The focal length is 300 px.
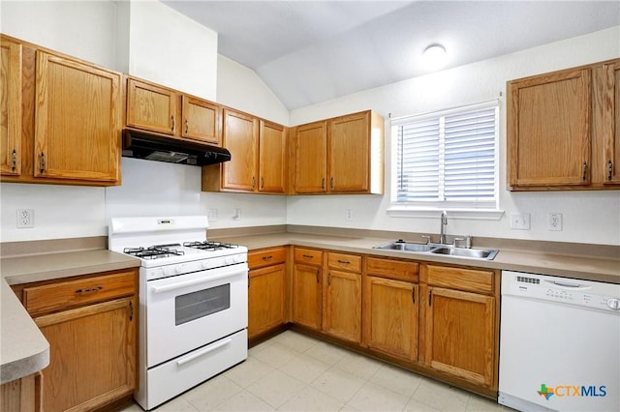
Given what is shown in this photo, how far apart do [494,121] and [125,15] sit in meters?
3.00

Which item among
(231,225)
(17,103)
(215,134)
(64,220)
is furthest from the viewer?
(231,225)

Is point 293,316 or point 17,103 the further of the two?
point 293,316

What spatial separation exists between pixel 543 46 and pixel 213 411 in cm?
343

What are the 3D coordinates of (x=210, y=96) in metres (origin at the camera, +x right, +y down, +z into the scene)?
(-0.90, -1.00, 2.74)

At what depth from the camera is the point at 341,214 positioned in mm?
3363

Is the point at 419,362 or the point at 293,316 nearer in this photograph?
the point at 419,362

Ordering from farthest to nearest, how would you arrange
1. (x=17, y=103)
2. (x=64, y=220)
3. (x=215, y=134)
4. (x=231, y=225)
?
(x=231, y=225) > (x=215, y=134) > (x=64, y=220) > (x=17, y=103)

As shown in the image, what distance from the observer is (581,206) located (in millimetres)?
2133

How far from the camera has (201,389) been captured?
2070 mm

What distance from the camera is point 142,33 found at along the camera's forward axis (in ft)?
7.45

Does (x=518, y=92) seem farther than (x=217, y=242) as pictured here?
No

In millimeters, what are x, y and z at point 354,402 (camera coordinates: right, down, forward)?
(285, 1276, 1958)

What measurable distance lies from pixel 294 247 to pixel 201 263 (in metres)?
1.06

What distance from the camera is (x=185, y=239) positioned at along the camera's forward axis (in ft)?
8.62

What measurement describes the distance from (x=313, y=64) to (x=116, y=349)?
114 inches

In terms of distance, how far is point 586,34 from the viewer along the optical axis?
213cm

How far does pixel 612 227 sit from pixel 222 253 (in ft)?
8.88

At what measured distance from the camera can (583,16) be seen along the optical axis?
2.05 metres

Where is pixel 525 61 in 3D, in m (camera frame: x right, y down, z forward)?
(1.67, -1.12, 2.35)

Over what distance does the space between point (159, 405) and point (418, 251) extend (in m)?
2.09

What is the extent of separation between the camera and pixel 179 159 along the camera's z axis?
2.41 m

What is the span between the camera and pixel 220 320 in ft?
7.30
